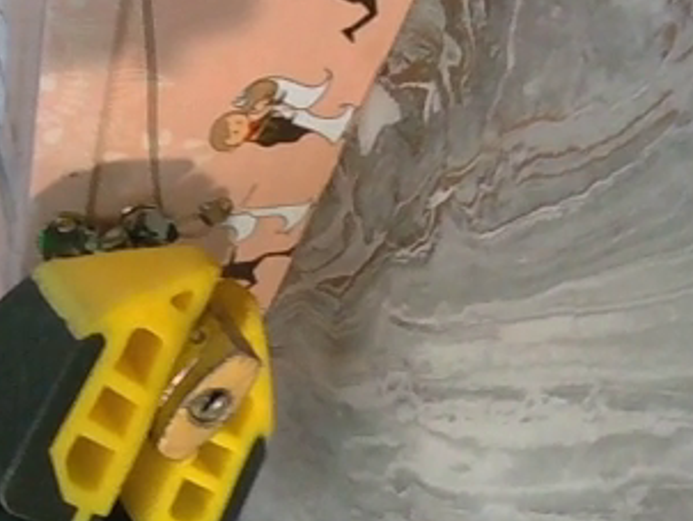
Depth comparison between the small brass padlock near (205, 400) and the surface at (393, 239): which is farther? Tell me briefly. Farther: the surface at (393, 239)
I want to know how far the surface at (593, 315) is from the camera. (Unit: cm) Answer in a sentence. The camera is 17.4 cm from the surface at (593, 315).
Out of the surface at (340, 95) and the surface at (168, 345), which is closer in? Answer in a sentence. I'd say the surface at (168, 345).
